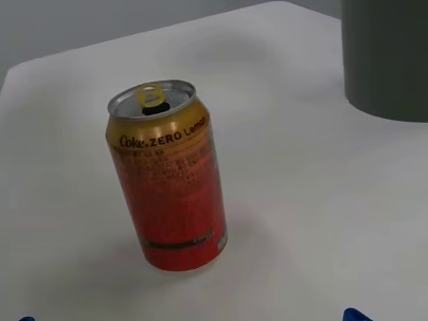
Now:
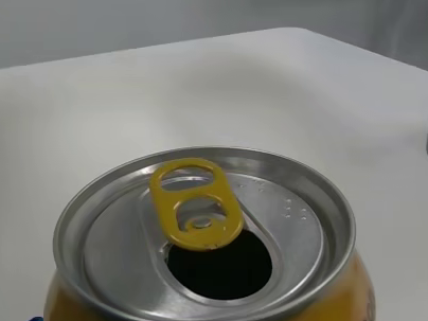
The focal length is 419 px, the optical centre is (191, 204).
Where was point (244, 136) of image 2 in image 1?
[223, 91]
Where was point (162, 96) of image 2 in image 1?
[167, 68]
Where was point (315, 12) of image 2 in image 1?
out of view
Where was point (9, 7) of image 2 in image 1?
[38, 2]
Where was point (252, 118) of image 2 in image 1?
[231, 78]
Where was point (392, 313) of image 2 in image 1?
[289, 177]
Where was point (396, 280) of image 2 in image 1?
[297, 163]
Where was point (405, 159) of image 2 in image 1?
[330, 97]
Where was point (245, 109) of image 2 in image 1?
[227, 72]
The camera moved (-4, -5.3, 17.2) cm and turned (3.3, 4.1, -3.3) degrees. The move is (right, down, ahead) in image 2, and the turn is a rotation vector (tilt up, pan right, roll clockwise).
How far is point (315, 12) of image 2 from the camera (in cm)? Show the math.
In image 1: out of view, so can't triangulate
Depth by eye ~ 141.5 cm
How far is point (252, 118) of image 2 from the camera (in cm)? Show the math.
In image 1: (231, 78)
Lens distortion: small
Corrected for the turn = (231, 78) rotated by (-3.3, -4.1, 3.3) degrees = (207, 106)
Disparity in x = 207 - 252 = -45 px
Pixels from centre = 207 - 191 = 16 px
Depth = (focal length * move right - pixels from centre * move ahead) / disparity = (419 * (-4) - 16 * 17.2) / (-45) = (-1676 - 275.2) / (-45) = -1951.2 / (-45) = 43.4 cm
